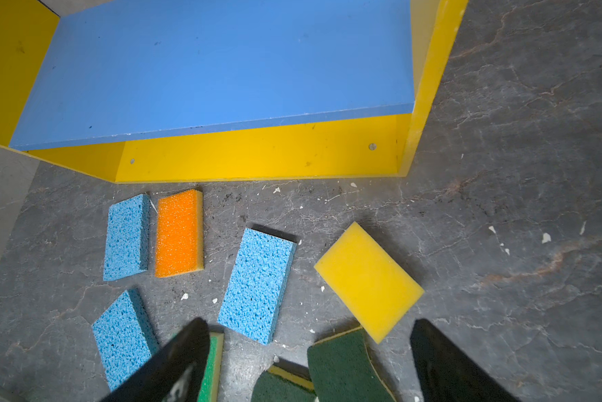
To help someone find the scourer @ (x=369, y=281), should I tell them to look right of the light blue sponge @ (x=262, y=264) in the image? yes
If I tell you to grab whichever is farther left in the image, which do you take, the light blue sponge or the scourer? the light blue sponge
